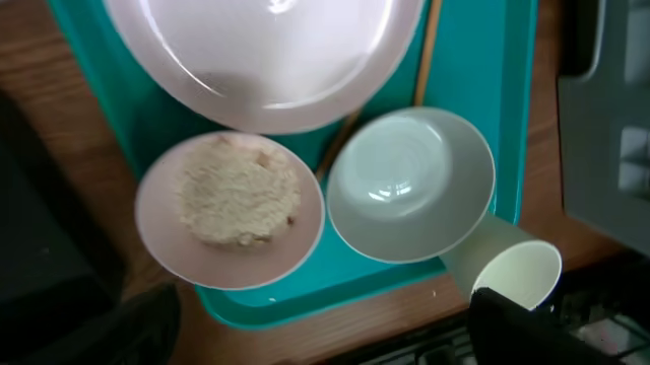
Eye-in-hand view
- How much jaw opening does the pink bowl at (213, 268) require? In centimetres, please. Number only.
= 12.0
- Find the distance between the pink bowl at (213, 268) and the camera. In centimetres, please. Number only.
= 25.1
